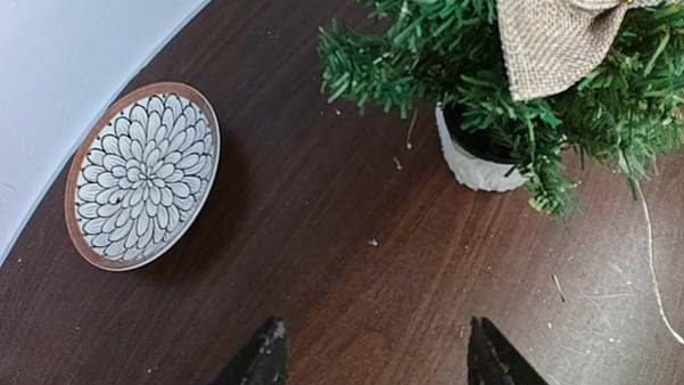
**Pulled directly away from the camera, would the burlap bow lead the way ahead of the round patterned disc?**
no

**To drag the round patterned disc away from the burlap bow, should I pull it rightward in the picture?**
no

**Which of the round patterned disc or the burlap bow could the wrist camera touch with a shorter straight move?**
the burlap bow

**Should someone who says the burlap bow appears left of the gripper in the wrist camera view be corrected?**
yes

**If a conveyor moved the round patterned disc sideways until it reached the gripper, would it carry the round patterned disc left or right in the camera image?**
right

